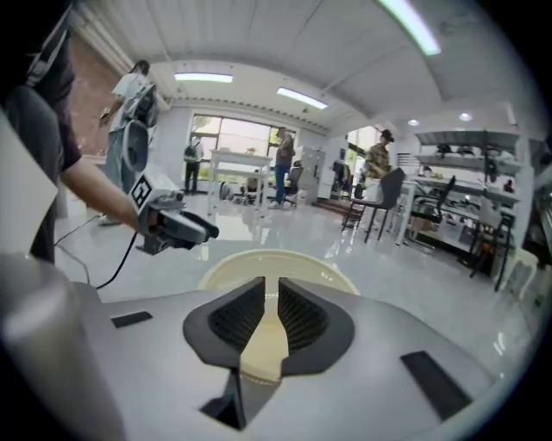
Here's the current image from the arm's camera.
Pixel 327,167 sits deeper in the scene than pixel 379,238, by 3.23 m.
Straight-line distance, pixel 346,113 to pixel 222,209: 4.24 m.
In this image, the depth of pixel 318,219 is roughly 2.18 m.
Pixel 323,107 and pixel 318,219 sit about 2.73 m from each other.
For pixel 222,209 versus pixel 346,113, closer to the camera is pixel 222,209.
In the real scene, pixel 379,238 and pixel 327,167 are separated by 3.92 m, point to point.
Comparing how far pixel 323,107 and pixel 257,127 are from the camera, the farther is pixel 257,127.
